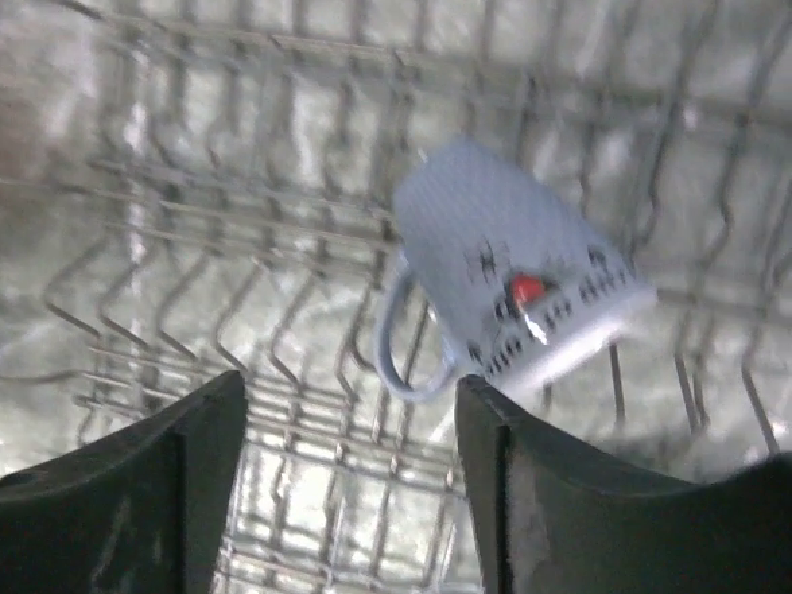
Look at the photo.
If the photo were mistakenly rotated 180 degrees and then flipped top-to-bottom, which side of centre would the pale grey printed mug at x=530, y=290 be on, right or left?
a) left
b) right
a
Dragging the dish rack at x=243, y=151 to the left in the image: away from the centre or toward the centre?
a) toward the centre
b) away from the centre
b
